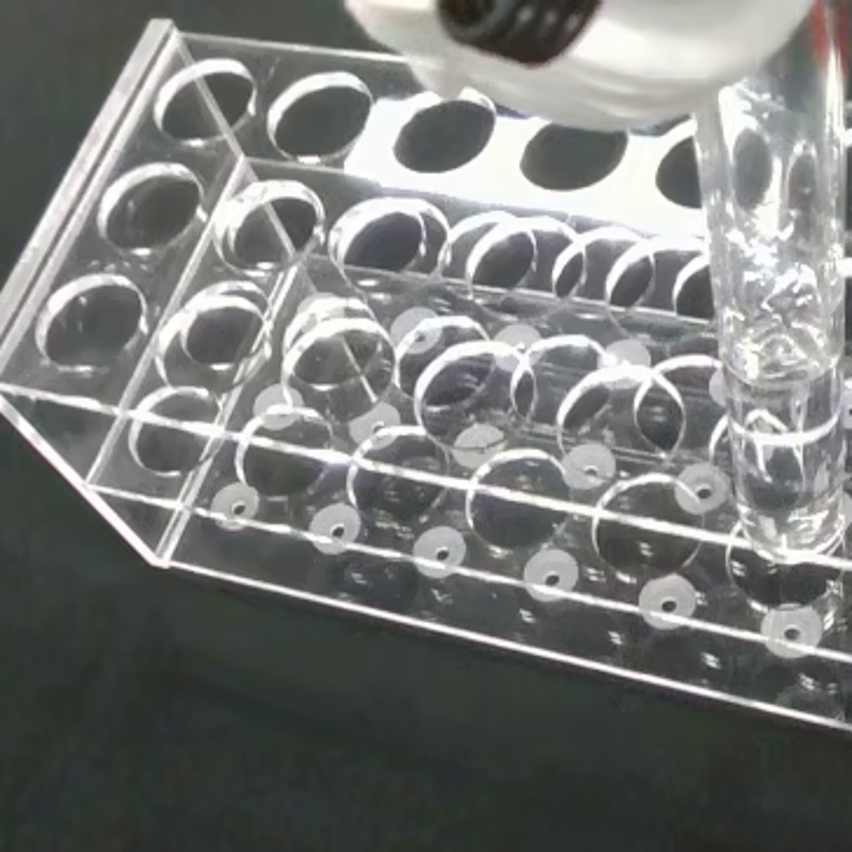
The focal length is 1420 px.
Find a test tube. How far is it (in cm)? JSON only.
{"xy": [771, 129], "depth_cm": 15.0}
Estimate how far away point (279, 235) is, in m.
0.269
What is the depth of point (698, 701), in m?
0.265
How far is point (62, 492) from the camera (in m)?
0.317
